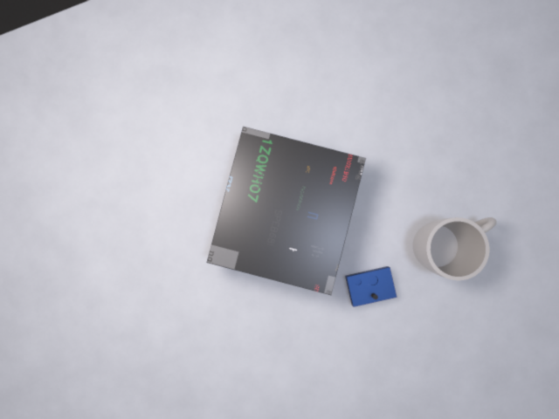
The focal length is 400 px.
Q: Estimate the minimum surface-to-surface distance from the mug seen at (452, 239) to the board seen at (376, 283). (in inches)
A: ~1.6 in
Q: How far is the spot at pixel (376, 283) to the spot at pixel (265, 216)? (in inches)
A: ~7.9 in
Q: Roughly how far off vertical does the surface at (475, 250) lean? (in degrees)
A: ~2 degrees
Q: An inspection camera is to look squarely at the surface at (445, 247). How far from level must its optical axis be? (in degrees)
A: ~90 degrees
